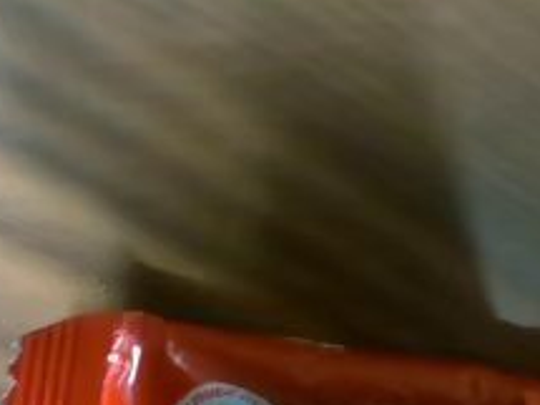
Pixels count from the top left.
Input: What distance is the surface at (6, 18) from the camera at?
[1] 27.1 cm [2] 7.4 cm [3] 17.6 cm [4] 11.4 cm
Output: 2
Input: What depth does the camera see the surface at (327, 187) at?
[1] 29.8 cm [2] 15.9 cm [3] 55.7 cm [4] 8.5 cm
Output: 4
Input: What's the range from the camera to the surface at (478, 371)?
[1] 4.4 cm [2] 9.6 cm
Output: 2
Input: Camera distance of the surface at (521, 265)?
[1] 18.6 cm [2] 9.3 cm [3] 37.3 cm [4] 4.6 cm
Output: 2
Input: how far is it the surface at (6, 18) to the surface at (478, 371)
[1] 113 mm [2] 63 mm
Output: 2
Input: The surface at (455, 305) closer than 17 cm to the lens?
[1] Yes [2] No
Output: 1
